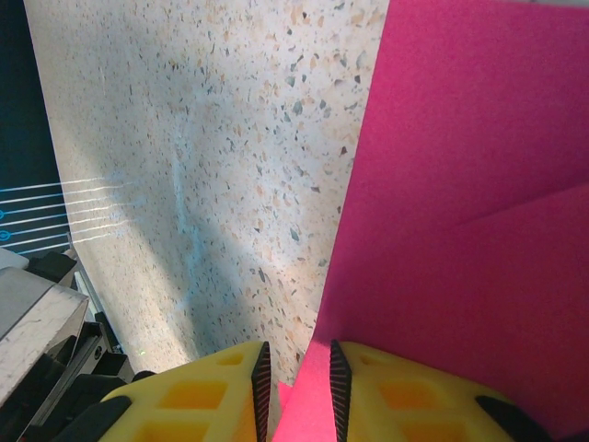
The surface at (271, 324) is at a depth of 12.7 centimeters.
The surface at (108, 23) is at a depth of 19.9 centimeters.
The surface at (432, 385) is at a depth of 6.6 centimeters.
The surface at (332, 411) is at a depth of 10.5 centimeters.
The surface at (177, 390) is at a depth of 6.7 centimeters.
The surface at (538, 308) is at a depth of 5.5 centimeters.
